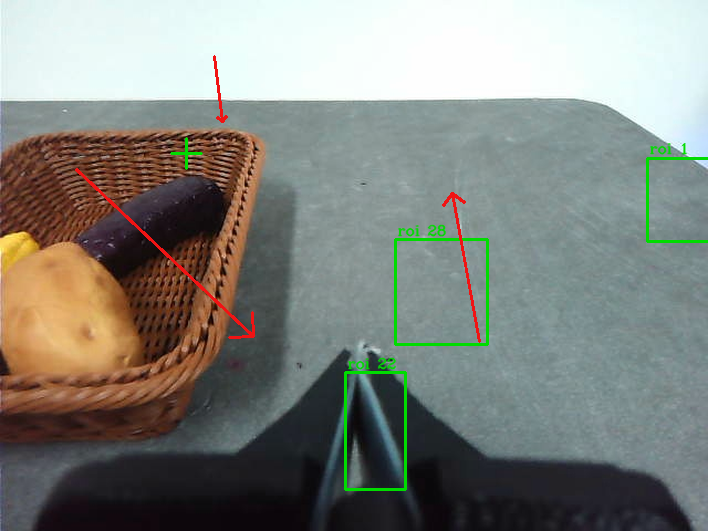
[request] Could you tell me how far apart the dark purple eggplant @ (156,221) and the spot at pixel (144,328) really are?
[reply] 3.0 inches
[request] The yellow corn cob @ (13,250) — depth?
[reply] 11.5 inches
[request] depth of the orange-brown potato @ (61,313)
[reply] 8.9 inches
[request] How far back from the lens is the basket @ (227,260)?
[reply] 10.5 inches
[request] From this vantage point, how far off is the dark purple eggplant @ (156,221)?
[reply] 13.1 inches
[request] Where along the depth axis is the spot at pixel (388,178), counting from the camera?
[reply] 19.7 inches
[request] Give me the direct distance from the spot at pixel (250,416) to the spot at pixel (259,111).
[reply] 19.7 inches
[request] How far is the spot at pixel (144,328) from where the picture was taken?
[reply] 11.6 inches
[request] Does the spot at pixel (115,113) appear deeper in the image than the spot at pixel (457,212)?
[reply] Yes
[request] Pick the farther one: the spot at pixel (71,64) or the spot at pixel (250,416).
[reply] The spot at pixel (71,64)
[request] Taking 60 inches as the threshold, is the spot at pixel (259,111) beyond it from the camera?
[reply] No
